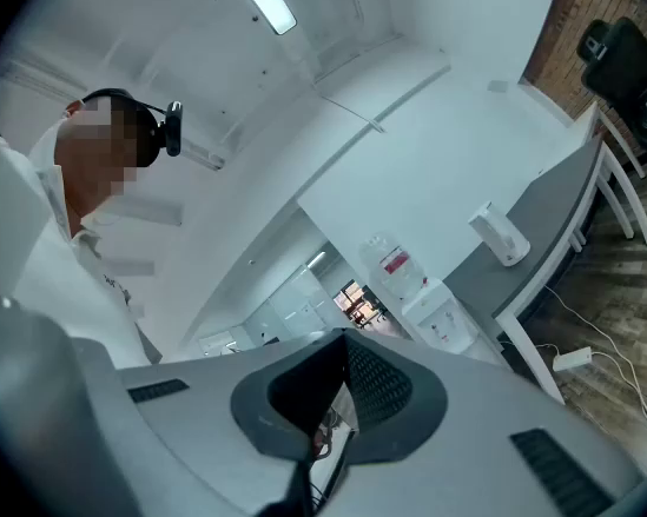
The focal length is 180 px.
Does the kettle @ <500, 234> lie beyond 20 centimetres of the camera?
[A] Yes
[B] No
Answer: A
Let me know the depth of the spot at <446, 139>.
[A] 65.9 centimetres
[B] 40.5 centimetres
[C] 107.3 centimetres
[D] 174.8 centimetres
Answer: C
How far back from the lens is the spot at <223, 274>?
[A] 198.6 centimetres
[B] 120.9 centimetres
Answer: A
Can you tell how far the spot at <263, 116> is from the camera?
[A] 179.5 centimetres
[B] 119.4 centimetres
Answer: A
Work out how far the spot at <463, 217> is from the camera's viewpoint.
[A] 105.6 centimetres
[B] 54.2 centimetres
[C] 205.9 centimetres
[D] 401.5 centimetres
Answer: A
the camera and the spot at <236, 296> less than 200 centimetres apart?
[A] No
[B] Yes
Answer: A
